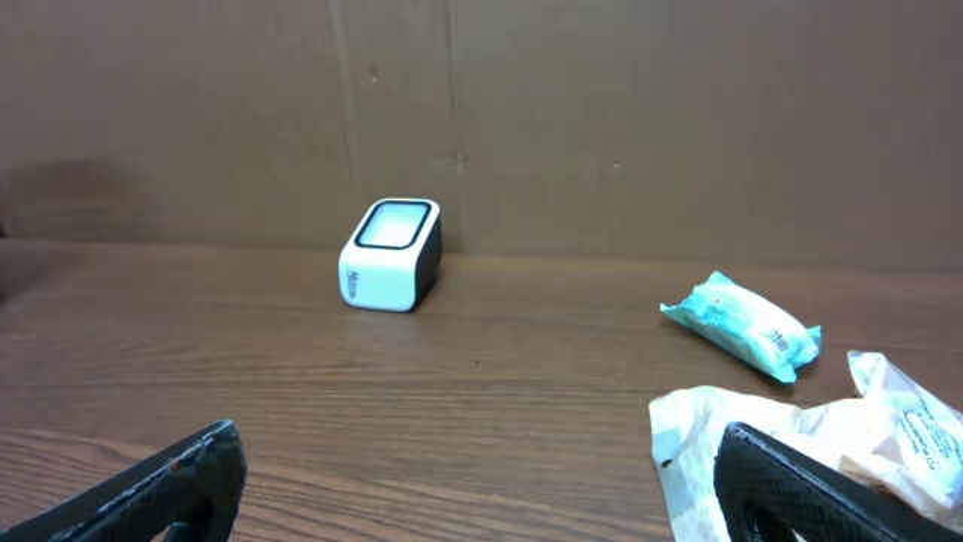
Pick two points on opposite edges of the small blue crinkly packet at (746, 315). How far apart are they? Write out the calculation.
Real size ≈ 5.2 cm
Edge pixels: (728, 349), (758, 296)
Size in the image = √((758 − 728)² + (349 − 296)²) = 61 px
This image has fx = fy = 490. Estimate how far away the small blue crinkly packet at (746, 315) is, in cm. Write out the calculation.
Depth = focal length × real size ÷ size in the image = 490 × 5.2 ÷ 61 = 41.8 cm
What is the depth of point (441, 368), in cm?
42.9
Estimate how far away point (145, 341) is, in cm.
49.9
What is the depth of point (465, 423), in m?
0.36
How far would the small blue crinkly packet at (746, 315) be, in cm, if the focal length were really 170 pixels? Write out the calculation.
Depth = focal length × real size ÷ size in the image = 170 × 5.2 ÷ 61 = 14.5 cm
